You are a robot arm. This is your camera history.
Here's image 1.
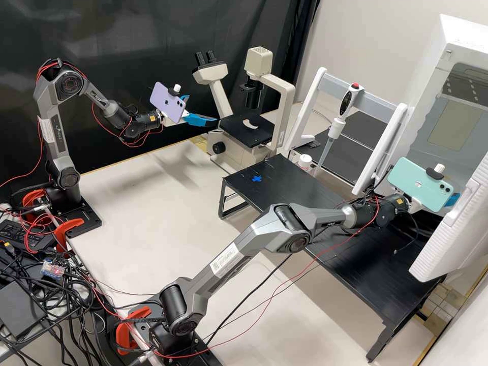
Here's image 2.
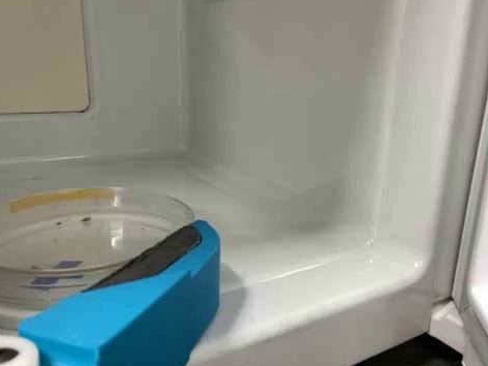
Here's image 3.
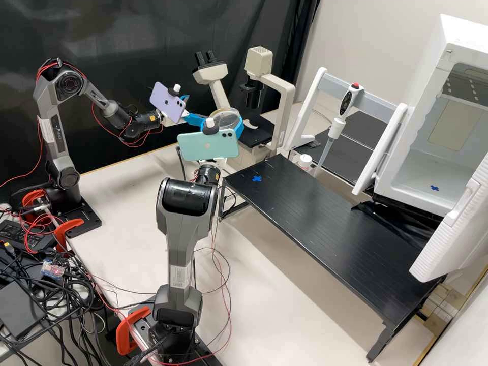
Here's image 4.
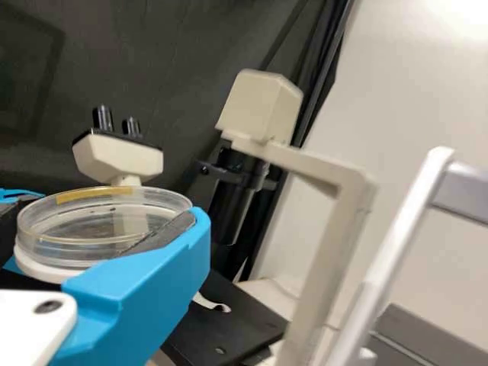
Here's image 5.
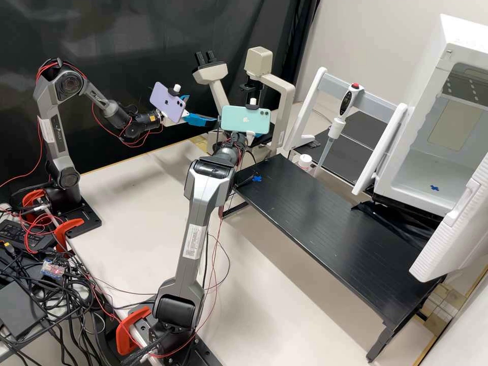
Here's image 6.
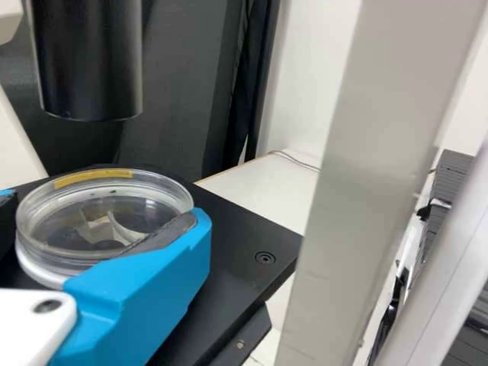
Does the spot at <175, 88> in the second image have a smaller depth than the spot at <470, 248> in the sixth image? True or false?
false
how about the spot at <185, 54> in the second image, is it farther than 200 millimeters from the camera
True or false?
true
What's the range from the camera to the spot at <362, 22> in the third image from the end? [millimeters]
1150 millimeters
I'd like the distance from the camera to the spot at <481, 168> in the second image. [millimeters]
183 millimeters
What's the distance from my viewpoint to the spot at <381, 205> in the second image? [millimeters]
222 millimeters
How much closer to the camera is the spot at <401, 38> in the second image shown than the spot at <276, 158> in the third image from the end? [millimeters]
179 millimeters
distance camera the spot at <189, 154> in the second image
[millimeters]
385 millimeters
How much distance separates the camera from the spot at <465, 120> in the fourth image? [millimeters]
948 millimeters
